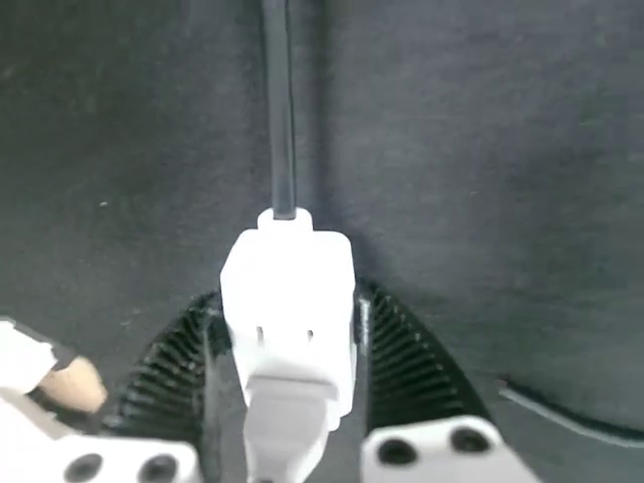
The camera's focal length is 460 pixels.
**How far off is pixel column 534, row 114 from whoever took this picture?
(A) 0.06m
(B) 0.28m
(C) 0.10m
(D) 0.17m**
C

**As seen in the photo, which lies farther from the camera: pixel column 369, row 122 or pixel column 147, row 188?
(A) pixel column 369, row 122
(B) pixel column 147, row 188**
B

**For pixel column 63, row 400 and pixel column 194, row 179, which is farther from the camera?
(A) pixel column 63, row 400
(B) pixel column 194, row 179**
A

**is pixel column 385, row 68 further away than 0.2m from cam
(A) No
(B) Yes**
A

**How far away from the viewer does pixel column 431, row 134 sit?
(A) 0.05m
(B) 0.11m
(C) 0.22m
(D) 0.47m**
B

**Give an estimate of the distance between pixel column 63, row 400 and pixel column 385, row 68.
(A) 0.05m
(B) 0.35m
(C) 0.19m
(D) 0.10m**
C

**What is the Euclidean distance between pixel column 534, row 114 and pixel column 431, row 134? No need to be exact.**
0.02m

